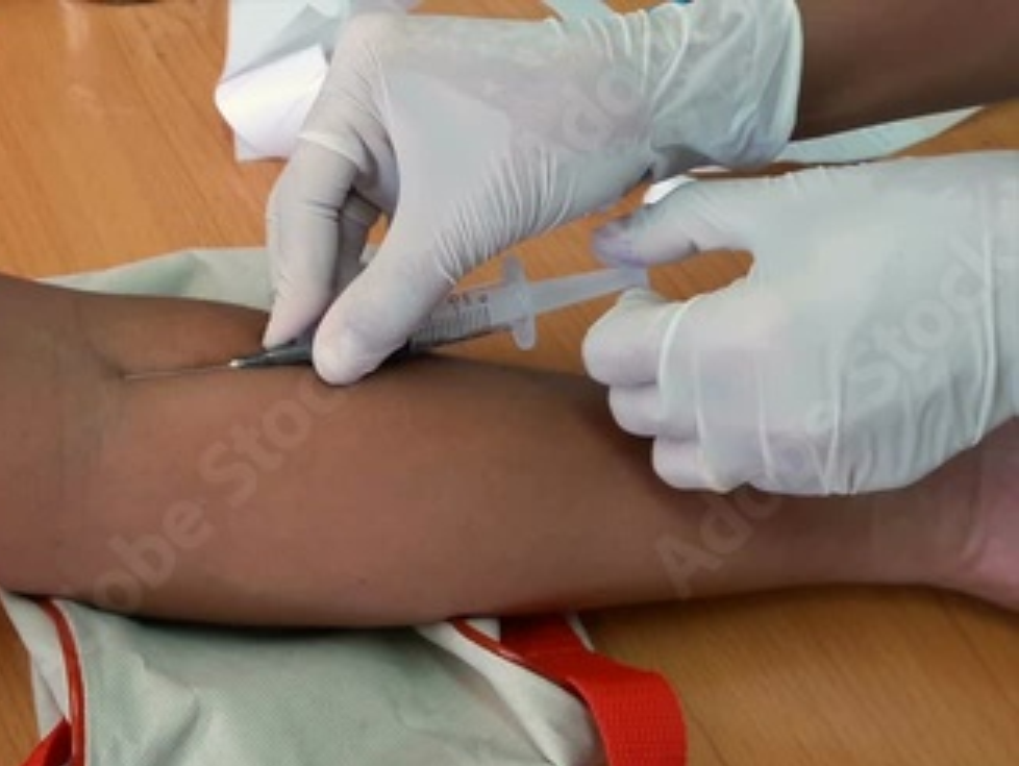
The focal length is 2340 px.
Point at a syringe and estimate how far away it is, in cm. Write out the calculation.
Pixel: (479, 314)
Opposite edges: (217, 367), (645, 276)
Span in the image = √((645 − 217)² + (367 − 276)²) = 438 px
Physical span ≈ 12.5 cm
Depth = focal length × physical span / span in the image = 2340 × 12.5 / 438 = 66.8 cm
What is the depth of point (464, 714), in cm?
61.8
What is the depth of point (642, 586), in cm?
64.4
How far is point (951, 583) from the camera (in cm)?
65.5
